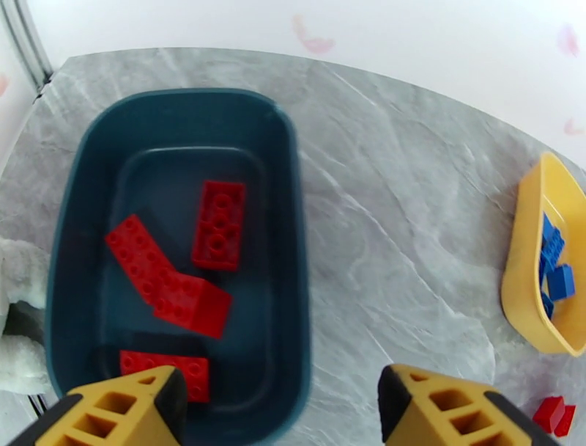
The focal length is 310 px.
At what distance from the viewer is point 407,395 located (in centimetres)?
6.7

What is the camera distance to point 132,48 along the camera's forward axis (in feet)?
1.03

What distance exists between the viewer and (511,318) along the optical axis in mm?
235

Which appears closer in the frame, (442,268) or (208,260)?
(208,260)

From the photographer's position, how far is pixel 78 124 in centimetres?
26.5

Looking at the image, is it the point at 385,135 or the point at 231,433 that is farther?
the point at 385,135

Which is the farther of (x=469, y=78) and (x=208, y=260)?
(x=469, y=78)

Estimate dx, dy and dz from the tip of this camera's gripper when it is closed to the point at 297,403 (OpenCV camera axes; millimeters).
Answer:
(4, 44, 56)

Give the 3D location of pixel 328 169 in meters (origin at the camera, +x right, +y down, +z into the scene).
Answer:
(0.041, -0.055, 0.278)

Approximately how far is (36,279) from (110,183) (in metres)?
0.10

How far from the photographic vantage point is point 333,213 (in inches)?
10.37

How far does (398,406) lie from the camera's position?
0.235 feet

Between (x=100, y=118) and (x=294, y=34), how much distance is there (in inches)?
9.35

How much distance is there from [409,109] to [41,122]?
17.80 inches

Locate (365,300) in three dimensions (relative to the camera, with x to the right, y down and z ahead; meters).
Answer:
(0.065, 0.057, 0.239)

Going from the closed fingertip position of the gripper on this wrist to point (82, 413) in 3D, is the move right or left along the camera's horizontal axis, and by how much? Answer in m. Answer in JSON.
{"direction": "left", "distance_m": 0.053}

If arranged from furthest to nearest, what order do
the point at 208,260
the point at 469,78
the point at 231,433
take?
the point at 469,78 > the point at 208,260 > the point at 231,433

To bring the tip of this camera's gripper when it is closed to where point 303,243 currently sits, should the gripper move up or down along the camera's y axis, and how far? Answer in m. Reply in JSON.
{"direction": "up", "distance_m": 0.040}

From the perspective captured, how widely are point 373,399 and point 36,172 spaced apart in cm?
38.9

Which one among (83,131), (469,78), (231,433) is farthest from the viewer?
(469,78)

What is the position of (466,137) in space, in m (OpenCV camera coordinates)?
(0.236, -0.119, 0.330)

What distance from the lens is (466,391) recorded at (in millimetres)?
62

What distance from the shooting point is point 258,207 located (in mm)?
251

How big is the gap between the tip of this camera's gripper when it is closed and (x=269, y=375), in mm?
127

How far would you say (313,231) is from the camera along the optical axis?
0.26 meters

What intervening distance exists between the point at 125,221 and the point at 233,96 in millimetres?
125

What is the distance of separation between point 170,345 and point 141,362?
0.097ft
